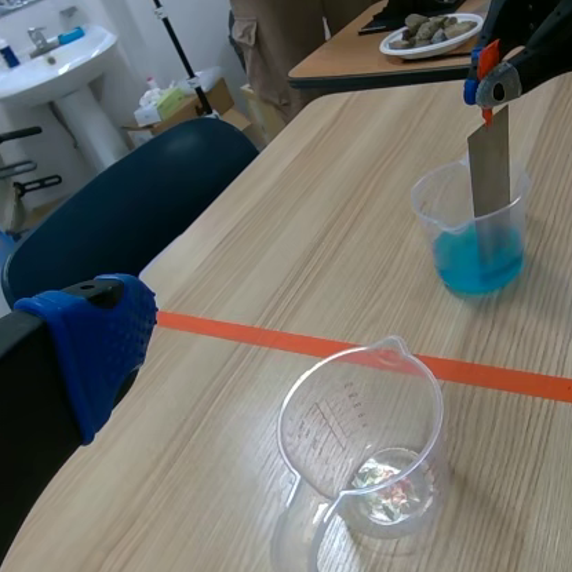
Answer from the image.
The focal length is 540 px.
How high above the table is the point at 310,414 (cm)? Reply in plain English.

It's 6.7 cm up.

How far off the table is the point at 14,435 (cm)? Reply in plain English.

It's 27.8 cm up.

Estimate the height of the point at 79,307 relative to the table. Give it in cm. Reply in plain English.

It's 28.2 cm up.

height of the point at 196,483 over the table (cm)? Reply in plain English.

Its height is 0.0 cm.

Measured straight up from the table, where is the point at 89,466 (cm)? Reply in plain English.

Its height is 0.0 cm.

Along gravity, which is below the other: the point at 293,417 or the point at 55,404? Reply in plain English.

It's the point at 293,417.

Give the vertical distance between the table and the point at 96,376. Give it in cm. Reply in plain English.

Its height is 27.0 cm.

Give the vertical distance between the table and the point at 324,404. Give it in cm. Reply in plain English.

It's 6.5 cm up.

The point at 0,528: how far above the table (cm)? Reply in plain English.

It's 26.9 cm up.

